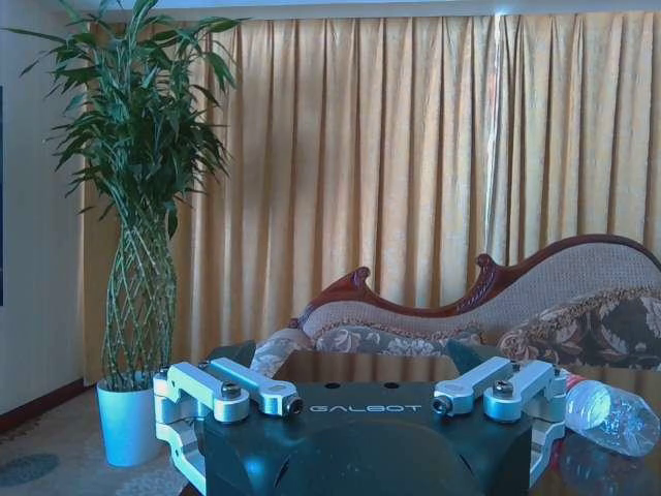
the point at x=242, y=202 depth (from camera) - 2.51 m.
which nearer the point at x=486, y=288 vs the bottle at x=611, y=416 - The bottle at x=611, y=416.
the point at x=157, y=297 depth - 1.93 m.
lens-to-point at x=572, y=113 distance - 2.35 m.
the point at x=40, y=183 depth from viewpoint - 2.24 m.
camera range to the point at x=476, y=181 - 2.37 m.
the point at x=646, y=102 z-depth - 2.30 m.
